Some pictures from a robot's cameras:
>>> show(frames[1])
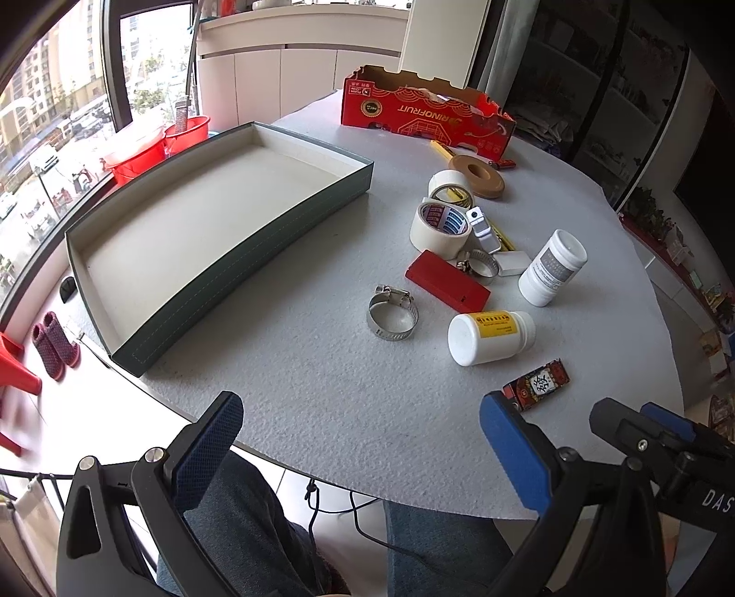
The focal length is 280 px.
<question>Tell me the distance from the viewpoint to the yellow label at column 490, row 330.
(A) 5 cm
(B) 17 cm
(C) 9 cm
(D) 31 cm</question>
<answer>B</answer>
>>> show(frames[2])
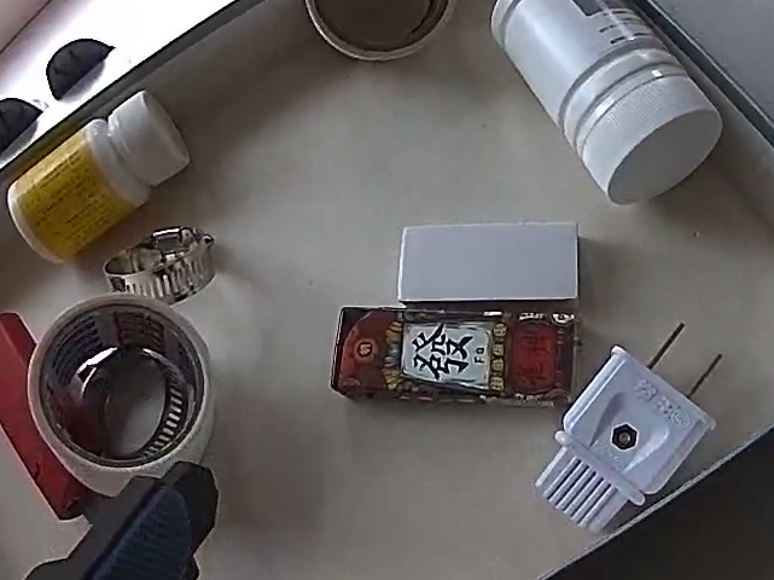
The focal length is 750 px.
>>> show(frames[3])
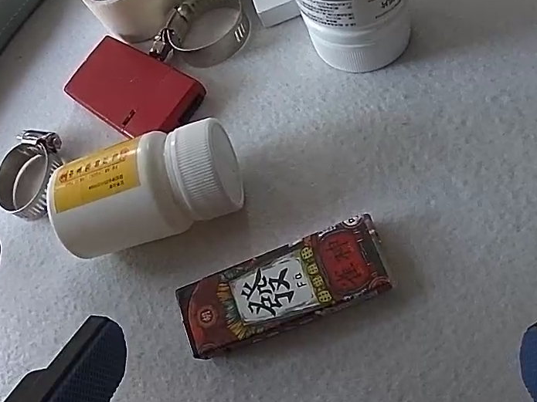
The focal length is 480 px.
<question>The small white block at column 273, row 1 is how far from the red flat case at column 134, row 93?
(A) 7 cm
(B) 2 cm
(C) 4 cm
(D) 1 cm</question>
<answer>A</answer>
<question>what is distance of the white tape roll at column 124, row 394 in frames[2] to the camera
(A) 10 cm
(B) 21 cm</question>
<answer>B</answer>
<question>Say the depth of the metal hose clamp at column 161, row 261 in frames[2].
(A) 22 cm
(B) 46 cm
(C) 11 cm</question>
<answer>A</answer>
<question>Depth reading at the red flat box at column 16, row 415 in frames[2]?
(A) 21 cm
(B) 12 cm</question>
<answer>A</answer>
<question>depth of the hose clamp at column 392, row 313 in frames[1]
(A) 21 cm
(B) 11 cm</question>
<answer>A</answer>
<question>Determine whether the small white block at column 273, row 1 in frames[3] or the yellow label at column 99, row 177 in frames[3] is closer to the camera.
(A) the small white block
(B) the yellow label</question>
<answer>B</answer>
